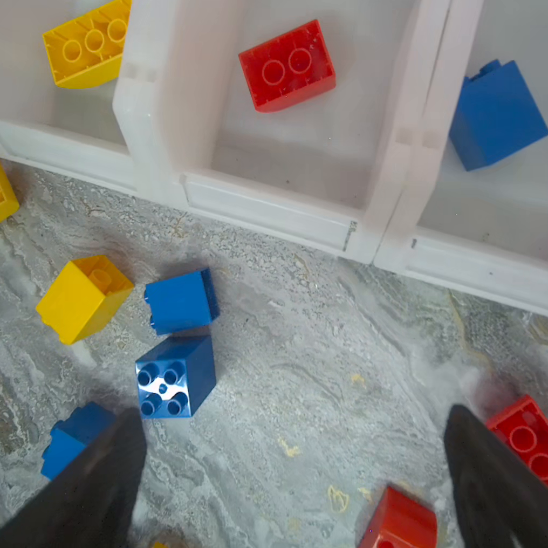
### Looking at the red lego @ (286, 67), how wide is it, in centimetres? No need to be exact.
Somewhere near 5 centimetres.

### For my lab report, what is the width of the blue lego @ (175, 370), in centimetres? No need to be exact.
Looks like 5 centimetres.

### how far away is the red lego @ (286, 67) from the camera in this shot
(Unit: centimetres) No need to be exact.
Approximately 21 centimetres.

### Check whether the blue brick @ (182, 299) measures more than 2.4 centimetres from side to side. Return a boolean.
true

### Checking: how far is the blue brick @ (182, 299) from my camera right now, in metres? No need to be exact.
That's 0.23 metres.

